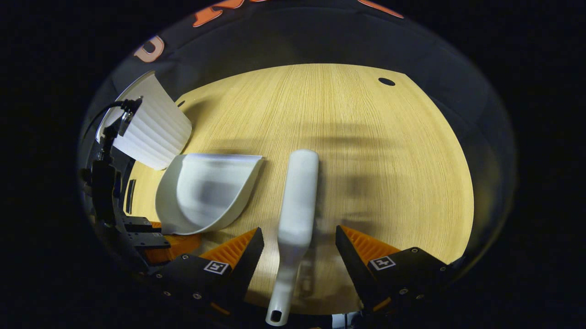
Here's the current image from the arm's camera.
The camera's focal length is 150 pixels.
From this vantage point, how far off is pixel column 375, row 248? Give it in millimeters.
About 89 millimeters.

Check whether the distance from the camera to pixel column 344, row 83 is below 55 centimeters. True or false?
True.

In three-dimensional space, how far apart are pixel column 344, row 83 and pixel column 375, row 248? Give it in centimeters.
About 36.2 centimeters.

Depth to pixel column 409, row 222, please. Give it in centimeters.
About 14.3 centimeters.

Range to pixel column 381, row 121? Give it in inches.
About 8.2 inches.

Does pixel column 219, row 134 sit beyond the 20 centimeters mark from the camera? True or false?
True.

